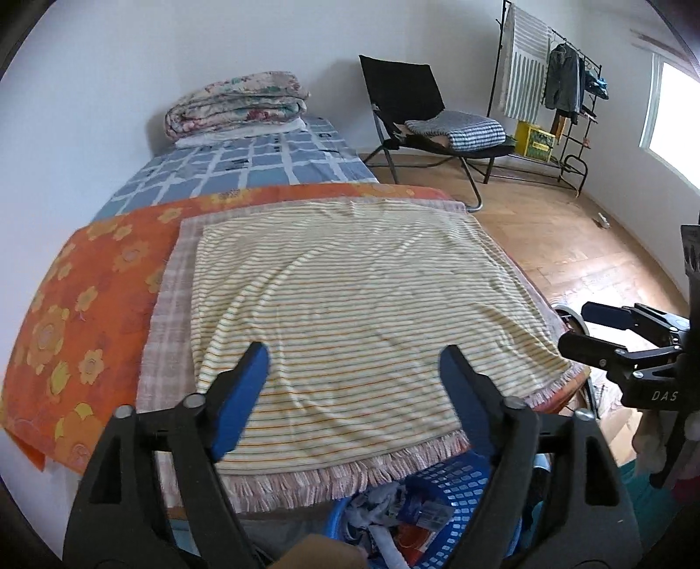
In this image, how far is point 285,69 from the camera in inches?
52.93

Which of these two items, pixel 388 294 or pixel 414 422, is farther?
pixel 388 294

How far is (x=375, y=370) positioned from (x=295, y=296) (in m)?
0.15

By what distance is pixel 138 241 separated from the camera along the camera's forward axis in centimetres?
46.0

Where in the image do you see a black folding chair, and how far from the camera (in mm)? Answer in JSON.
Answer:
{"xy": [420, 113], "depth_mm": 1394}

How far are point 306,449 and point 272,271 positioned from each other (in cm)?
25.8

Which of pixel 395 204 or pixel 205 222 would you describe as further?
pixel 395 204

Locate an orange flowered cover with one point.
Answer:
(86, 315)

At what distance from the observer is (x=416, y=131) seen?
1264mm

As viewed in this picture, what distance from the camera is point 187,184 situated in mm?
721

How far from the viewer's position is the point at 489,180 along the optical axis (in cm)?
173.3

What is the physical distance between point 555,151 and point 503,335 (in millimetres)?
2576

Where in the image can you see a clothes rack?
(496, 67)

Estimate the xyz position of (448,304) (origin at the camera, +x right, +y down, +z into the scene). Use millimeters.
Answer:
(146, 42, 387)

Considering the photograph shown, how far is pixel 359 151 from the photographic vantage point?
6.054 ft

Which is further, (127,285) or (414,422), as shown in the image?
(127,285)

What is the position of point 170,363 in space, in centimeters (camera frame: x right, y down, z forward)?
(-22.9, 11.0, 27.2)

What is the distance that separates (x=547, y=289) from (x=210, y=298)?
116.4cm

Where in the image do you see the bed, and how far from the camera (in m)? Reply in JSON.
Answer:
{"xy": [245, 170], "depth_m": 0.801}

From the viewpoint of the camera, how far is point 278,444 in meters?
0.23

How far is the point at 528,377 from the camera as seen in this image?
0.985 feet
